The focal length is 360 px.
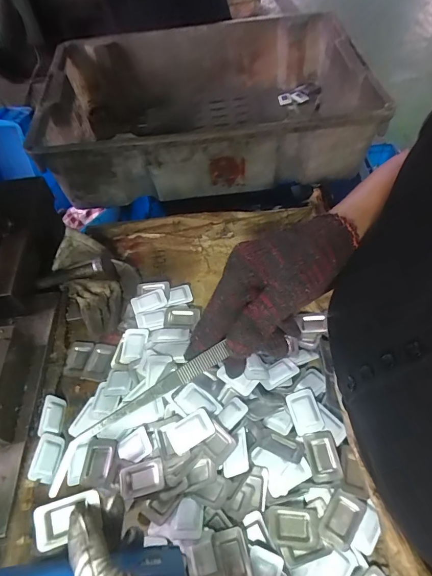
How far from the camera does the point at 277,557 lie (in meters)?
0.27

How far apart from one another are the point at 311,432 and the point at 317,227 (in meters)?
0.18

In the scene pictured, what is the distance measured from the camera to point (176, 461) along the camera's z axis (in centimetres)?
31.6

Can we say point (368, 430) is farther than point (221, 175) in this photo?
No

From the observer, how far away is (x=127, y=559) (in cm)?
23.2

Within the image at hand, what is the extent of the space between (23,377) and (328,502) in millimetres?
304

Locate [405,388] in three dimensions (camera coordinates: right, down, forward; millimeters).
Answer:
(122, 64, 228)

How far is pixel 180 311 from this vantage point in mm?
421

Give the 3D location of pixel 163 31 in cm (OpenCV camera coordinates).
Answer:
(-10.8, -53.4, 77.9)

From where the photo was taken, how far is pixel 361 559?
0.899 feet

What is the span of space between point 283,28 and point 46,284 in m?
0.73

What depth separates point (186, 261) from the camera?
0.48 metres

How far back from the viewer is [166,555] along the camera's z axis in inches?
9.50

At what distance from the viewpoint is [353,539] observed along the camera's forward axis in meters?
0.28

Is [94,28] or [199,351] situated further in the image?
[94,28]

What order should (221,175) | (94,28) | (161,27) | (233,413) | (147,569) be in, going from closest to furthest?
(147,569) → (233,413) → (221,175) → (161,27) → (94,28)

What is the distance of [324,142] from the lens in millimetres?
591

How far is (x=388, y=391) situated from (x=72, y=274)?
1.167ft

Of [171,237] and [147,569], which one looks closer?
[147,569]

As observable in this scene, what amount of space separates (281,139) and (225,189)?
0.13 m

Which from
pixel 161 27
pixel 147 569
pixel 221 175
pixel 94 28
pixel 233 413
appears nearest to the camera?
pixel 147 569

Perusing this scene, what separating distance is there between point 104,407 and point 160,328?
0.338 ft

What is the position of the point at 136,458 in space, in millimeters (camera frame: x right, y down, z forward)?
(-71, 153, 323)
